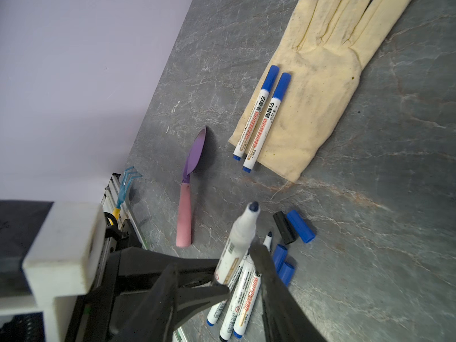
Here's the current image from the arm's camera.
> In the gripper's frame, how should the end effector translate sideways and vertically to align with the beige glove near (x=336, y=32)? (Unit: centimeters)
right 15, then up 12
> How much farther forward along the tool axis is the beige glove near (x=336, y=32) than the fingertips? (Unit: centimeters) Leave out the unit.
21
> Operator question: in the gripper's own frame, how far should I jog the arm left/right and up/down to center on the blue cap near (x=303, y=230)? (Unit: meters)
right 0.09, then down 0.07
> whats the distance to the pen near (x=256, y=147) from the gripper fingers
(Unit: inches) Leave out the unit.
8
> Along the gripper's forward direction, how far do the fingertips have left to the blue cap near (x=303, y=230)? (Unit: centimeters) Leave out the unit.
9
